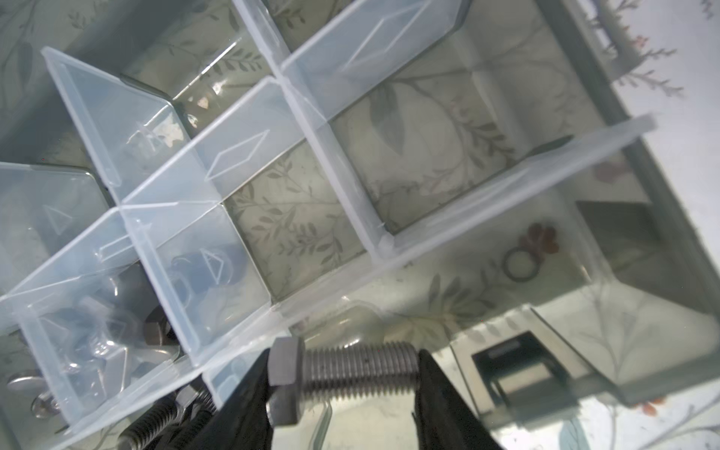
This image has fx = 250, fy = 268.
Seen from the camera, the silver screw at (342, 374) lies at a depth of 7.7 centimetres.
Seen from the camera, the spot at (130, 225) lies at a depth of 9.0 centimetres.
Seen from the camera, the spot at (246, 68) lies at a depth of 13.8 centimetres.
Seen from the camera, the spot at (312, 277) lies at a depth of 13.9 centimetres.
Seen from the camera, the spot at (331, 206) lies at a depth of 13.3 centimetres.
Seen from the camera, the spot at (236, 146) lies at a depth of 9.9 centimetres.
